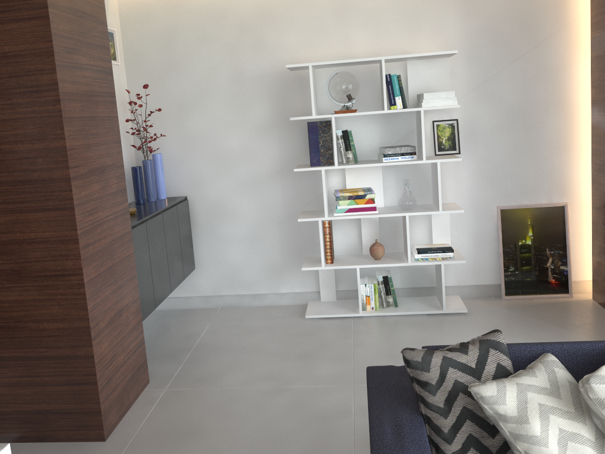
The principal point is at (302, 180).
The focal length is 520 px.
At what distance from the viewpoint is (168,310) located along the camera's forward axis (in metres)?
4.19

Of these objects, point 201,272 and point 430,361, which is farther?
point 201,272

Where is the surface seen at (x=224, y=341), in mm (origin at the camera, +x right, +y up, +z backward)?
(-527, -1088, -3515)

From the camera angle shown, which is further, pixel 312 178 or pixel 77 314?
pixel 312 178

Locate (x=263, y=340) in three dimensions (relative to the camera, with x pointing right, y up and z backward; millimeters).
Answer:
(-262, -1071, -3486)

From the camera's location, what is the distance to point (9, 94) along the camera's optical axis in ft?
7.58

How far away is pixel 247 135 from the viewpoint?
397 cm

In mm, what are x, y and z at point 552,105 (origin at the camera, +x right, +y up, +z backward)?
(1790, 536, -3734)

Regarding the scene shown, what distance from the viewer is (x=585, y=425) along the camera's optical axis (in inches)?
60.9

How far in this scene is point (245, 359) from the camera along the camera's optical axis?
3233mm

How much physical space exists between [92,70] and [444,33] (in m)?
2.41

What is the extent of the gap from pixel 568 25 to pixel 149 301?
11.1 ft

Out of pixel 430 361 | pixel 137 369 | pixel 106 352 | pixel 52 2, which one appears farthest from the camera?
pixel 137 369

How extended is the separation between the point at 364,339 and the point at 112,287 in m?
1.63

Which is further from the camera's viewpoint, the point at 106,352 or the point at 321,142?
the point at 321,142

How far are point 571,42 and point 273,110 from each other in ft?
7.13

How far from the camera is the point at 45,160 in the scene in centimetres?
233

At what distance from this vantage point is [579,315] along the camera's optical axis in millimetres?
3509

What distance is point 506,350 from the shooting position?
1.78 m

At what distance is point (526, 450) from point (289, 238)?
268 centimetres

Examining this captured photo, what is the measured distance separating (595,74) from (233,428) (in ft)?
10.3

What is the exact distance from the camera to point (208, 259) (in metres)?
4.13

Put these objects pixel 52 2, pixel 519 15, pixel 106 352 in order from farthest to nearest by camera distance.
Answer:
pixel 519 15, pixel 106 352, pixel 52 2
